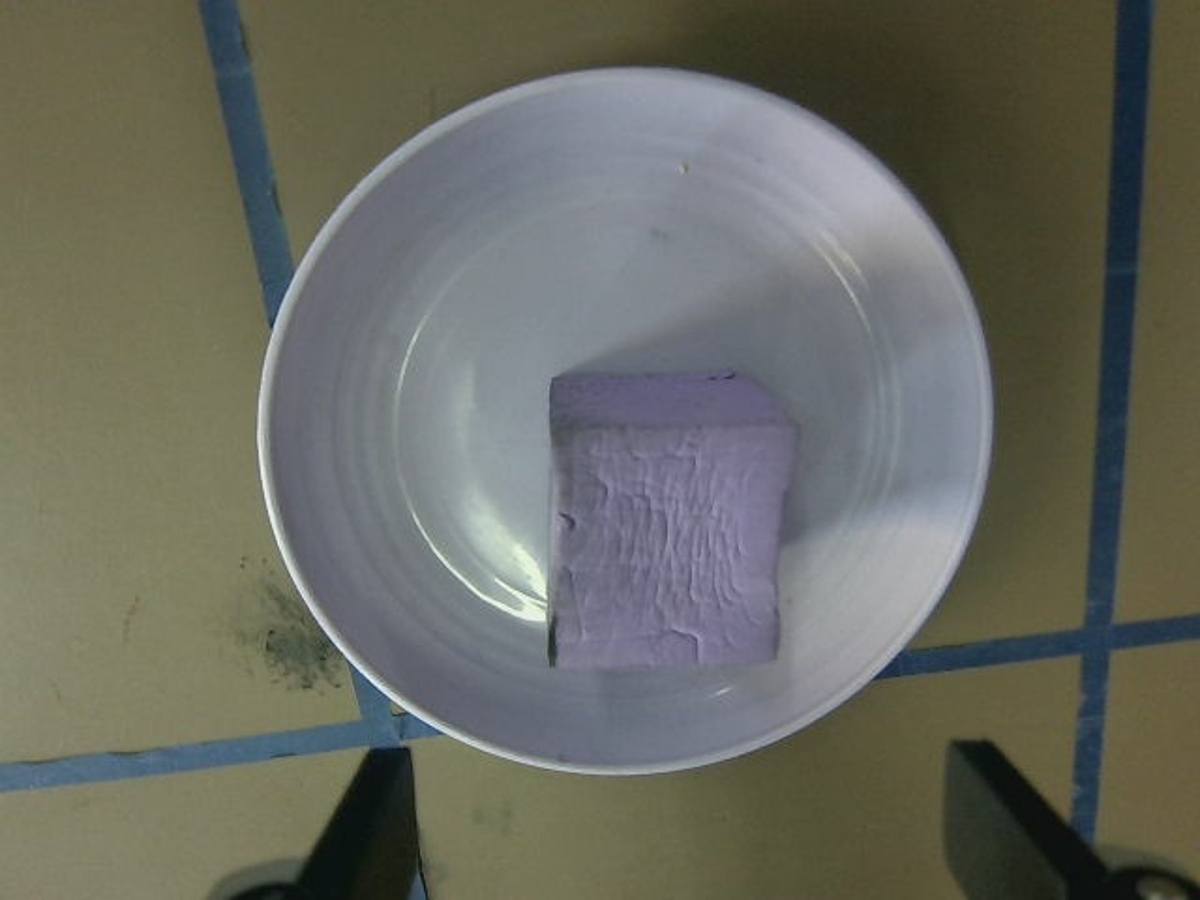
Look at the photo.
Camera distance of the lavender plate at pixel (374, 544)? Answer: 0.252 m
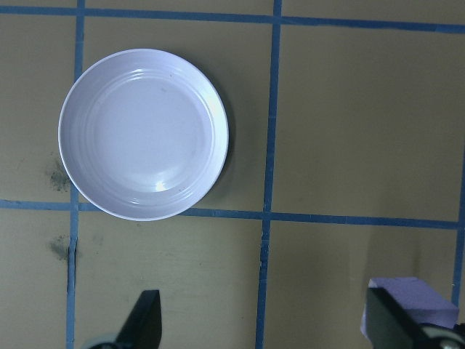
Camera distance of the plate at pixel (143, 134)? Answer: 0.408 m
